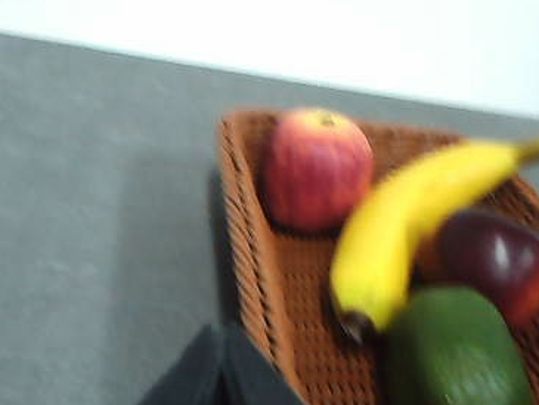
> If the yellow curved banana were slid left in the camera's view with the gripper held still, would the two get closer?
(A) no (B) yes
(B)
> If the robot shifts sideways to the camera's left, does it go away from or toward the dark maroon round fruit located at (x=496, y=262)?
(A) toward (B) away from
(B)
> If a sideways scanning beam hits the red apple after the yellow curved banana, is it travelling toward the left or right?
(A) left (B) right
(A)
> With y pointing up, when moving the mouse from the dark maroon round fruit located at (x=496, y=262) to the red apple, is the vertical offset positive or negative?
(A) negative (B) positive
(B)
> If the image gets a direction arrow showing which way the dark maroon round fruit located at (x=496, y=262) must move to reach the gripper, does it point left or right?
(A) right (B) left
(B)
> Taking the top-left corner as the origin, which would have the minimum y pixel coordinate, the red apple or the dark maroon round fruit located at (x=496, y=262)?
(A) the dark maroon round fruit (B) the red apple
(B)
